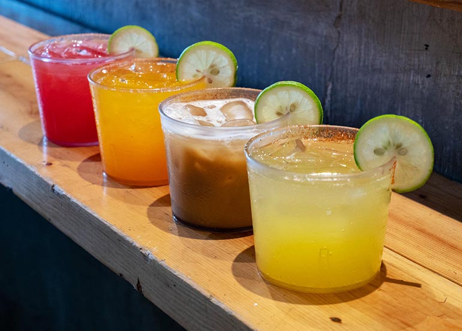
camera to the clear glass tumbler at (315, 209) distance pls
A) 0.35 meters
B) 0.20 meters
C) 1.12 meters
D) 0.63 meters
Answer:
D
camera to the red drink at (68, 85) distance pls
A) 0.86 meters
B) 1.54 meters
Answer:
A
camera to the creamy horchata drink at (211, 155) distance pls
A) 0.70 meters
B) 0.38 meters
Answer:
A
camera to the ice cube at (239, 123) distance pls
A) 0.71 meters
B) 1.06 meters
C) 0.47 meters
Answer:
A
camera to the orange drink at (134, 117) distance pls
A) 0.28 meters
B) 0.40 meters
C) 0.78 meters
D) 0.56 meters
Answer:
C
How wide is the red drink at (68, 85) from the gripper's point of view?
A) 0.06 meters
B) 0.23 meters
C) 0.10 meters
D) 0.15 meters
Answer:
C
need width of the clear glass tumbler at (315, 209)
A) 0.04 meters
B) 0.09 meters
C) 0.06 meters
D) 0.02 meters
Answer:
B
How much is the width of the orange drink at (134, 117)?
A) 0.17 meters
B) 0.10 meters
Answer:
B
